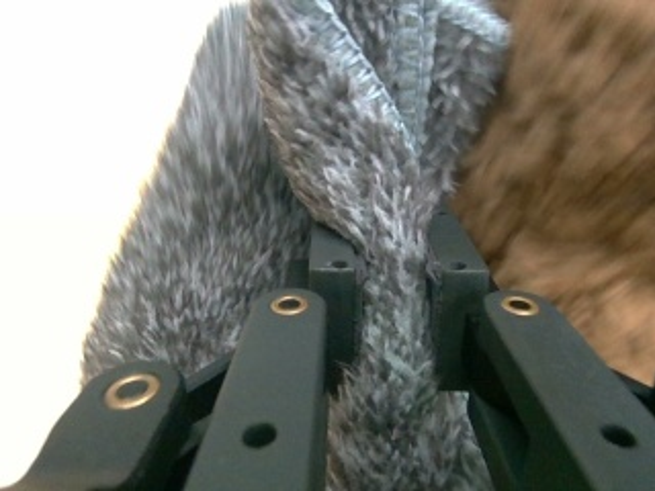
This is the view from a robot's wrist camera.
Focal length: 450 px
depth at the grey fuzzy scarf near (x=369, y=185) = 89 millimetres
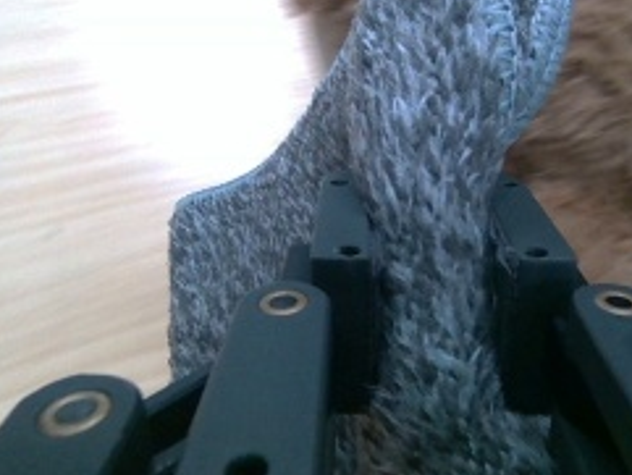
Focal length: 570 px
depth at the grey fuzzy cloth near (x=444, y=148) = 89 millimetres
